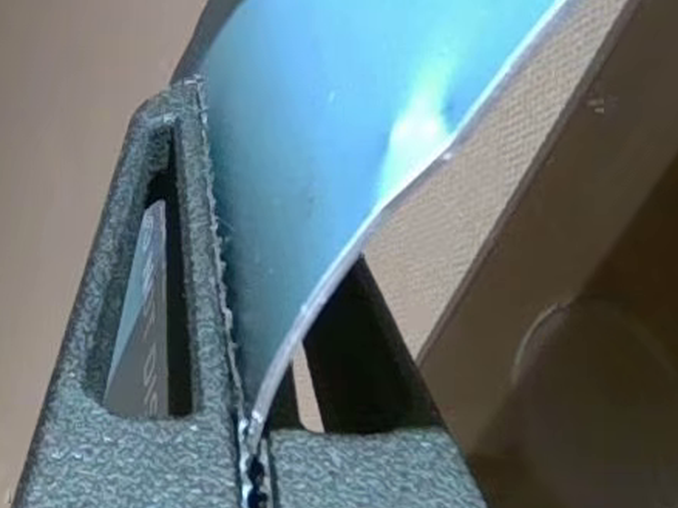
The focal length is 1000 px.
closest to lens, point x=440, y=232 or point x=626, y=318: Point x=626, y=318
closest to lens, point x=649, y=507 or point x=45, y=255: Point x=649, y=507
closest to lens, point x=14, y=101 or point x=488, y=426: Point x=488, y=426
